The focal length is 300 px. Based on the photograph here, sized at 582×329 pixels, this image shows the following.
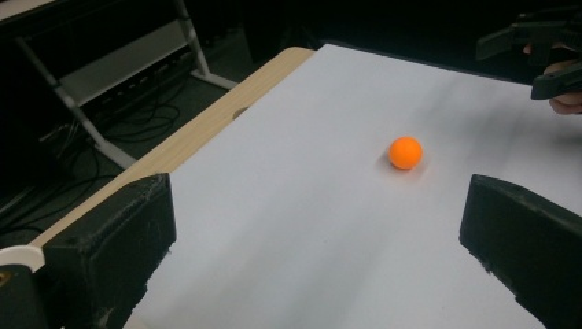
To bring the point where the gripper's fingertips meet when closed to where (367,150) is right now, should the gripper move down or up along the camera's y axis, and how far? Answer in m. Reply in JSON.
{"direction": "up", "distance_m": 0.026}

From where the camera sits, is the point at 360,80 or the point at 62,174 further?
the point at 62,174

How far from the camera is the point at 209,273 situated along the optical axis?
318mm

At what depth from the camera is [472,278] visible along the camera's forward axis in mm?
283

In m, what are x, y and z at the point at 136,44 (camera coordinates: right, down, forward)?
(-0.790, -0.618, 1.525)

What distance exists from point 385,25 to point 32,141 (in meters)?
1.298

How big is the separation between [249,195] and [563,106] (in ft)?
1.235

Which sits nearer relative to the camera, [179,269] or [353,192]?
[179,269]

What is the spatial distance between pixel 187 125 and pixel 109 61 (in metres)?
1.245

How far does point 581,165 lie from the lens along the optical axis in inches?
13.93

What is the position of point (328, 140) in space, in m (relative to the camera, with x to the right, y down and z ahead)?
(0.057, -0.034, 0.436)

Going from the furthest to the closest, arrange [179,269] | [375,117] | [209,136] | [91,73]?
[91,73]
[209,136]
[375,117]
[179,269]

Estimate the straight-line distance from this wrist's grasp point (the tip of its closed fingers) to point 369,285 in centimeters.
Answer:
22.1

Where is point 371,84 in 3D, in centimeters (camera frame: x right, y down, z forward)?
(14.2, -13.9, 51.7)

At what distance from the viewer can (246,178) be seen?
0.404 meters

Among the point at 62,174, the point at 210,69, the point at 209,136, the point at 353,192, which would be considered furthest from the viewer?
the point at 210,69

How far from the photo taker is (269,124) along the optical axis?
47.7cm

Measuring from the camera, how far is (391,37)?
2.281 ft

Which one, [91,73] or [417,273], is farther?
[91,73]

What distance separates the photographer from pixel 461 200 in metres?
0.341

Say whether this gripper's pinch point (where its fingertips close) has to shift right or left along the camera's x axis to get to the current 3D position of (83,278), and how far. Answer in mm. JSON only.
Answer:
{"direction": "left", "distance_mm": 48}

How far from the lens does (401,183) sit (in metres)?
0.368

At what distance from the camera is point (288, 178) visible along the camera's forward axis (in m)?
0.395

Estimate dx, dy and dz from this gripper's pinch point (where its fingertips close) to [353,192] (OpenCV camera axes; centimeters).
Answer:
(6.8, 2.9, 25.5)

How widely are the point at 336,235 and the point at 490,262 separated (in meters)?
0.261

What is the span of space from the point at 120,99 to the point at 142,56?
0.424m
